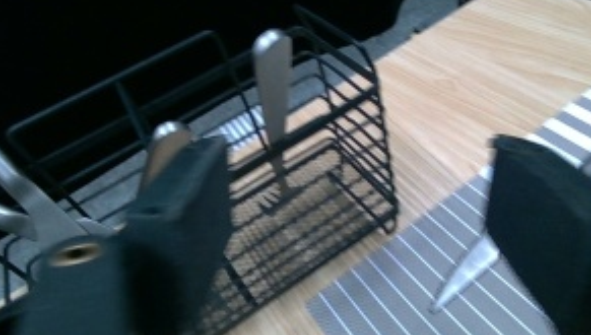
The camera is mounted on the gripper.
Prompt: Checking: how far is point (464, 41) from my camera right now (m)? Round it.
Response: The camera sees point (464, 41) at a depth of 0.41 metres.

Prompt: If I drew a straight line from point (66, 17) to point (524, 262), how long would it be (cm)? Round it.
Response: As the crow flies, point (66, 17) to point (524, 262) is 97 centimetres.

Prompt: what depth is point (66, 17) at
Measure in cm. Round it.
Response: The depth of point (66, 17) is 86 centimetres.

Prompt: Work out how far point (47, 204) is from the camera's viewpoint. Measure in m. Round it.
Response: In this image, the depth of point (47, 204) is roughly 0.23 metres.

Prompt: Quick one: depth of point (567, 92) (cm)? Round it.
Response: The estimated depth of point (567, 92) from the camera is 33 centimetres.

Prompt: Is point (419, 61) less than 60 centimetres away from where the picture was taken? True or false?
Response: True

